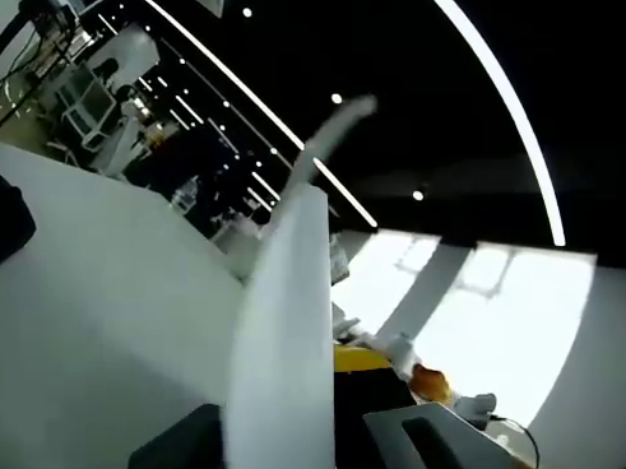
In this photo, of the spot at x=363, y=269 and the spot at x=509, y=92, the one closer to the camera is the spot at x=509, y=92.
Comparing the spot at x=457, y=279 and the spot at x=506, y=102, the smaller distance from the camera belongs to the spot at x=506, y=102.
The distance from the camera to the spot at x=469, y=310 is 8.5 ft.
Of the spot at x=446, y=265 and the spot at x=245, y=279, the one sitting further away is the spot at x=446, y=265.
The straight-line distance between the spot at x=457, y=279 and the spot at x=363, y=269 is 6.3 ft.
